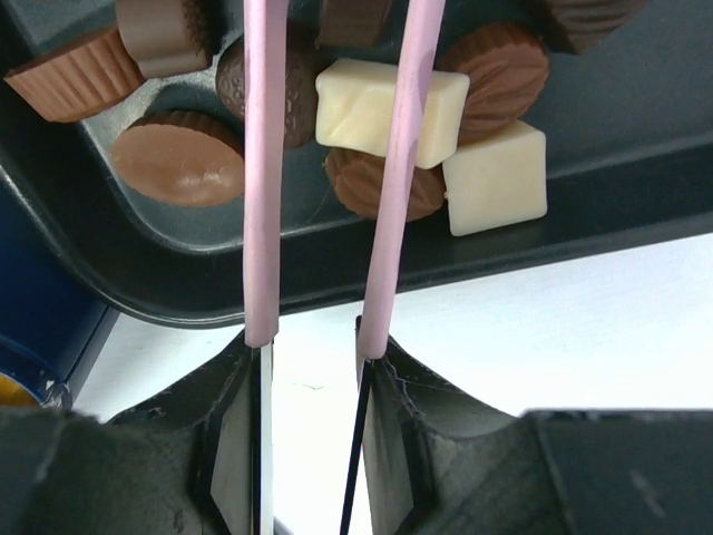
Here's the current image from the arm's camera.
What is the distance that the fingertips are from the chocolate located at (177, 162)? around 2.4 inches
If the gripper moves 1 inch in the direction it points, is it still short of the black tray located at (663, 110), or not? yep
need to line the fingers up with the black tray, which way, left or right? right
